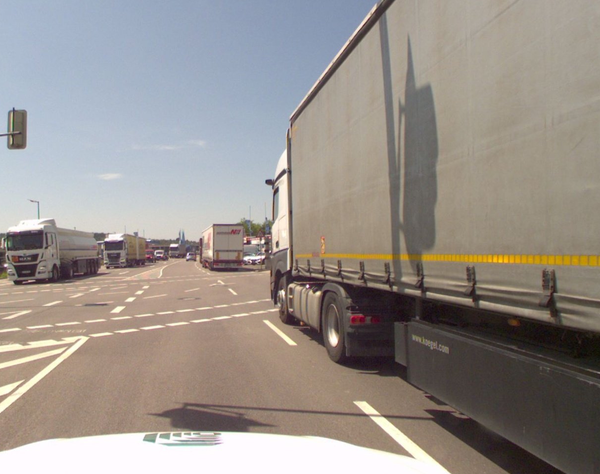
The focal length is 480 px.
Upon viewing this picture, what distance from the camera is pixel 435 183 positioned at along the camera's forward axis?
13.8 feet

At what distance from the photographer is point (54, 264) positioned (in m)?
25.9

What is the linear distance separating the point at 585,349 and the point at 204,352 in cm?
482

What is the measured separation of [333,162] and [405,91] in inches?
81.8

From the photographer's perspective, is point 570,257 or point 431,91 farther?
point 431,91

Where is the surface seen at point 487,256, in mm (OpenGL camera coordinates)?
(1213, -135, -3709)

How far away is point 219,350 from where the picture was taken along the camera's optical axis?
7.29 metres

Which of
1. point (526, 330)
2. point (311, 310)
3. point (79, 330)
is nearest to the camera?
point (526, 330)

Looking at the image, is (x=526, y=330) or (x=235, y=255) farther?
(x=235, y=255)

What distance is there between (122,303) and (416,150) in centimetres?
1148

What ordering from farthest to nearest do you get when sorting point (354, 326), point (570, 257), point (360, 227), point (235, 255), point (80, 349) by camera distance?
1. point (235, 255)
2. point (80, 349)
3. point (354, 326)
4. point (360, 227)
5. point (570, 257)

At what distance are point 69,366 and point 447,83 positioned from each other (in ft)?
17.8

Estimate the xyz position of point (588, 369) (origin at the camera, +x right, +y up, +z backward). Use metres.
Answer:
(1.52, -0.73, -3.13)

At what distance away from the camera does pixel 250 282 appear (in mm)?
24254

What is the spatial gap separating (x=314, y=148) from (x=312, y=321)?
2742 mm

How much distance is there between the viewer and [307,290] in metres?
8.25

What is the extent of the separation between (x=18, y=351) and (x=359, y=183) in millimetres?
5554

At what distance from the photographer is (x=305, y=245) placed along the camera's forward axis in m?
8.20

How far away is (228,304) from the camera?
46.1 feet

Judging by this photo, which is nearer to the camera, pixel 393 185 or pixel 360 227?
pixel 393 185

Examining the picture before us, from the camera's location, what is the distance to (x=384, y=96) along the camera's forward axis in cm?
516

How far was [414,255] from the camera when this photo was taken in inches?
184

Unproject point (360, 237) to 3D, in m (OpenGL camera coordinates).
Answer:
(0.62, -0.01, -5.76)
